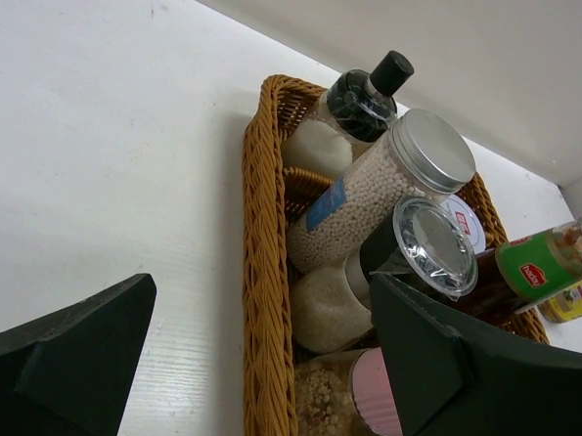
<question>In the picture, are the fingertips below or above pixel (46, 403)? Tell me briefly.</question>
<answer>The fingertips appear above pixel (46, 403) in the picture.</answer>
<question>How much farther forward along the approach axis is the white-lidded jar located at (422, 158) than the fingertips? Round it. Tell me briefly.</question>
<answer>About 4 in along the axis.</answer>
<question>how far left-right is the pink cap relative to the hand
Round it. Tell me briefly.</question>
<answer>About 2 in right, I think.</answer>
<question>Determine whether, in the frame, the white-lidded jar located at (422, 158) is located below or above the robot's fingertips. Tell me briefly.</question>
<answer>The white-lidded jar located at (422, 158) appears above the robot's fingertips in the frame.</answer>
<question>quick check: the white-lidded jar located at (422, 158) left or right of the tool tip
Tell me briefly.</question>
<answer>From what I can see, right.</answer>
